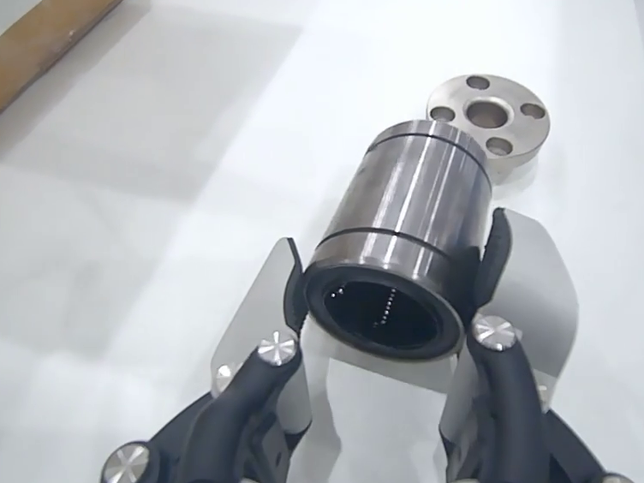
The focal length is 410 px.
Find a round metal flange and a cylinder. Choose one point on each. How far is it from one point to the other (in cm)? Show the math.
Round metal flange: at (500, 113), depth ≈ 18.8 cm
Cylinder: at (390, 277), depth ≈ 10.4 cm
Offset across the image ≈ 9.0 cm
Depth offset = 18.8 − 10.4 = 8.4 cm
Distance = √(offset across the image² + depth offset²) = √(9.0² + 8.4²) = 12.3 cm
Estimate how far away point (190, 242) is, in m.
0.180
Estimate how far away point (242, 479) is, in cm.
7.0
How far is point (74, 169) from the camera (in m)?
0.202
